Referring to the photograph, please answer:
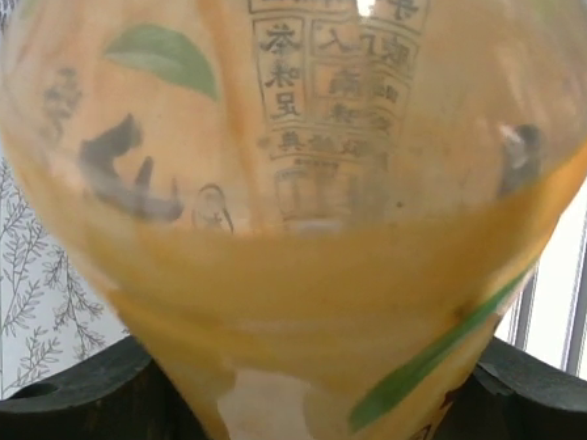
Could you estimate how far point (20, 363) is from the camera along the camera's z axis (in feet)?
1.04

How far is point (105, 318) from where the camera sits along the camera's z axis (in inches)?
12.10

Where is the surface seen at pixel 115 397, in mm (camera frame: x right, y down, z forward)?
(-25, 25, 73)

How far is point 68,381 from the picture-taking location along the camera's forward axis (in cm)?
7.8

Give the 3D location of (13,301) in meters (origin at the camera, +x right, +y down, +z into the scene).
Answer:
(-0.170, 0.050, 0.315)

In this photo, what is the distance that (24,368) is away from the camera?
0.32 metres

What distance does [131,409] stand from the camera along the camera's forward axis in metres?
0.08

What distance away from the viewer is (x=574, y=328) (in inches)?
10.58

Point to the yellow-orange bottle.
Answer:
[305,177]

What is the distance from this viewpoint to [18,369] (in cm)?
31.9

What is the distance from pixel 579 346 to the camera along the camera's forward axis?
10.59 inches
